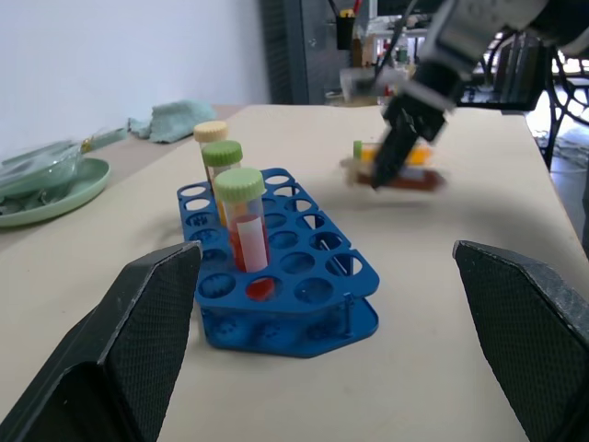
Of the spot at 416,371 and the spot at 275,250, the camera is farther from the spot at 275,250.
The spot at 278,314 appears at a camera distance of 0.25 metres.
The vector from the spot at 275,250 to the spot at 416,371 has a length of 0.14 metres.
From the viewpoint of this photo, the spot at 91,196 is 0.51 metres away.
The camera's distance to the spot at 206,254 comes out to 0.31 metres.
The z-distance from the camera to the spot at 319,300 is 0.25 metres.
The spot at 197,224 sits 0.36 metres from the camera.
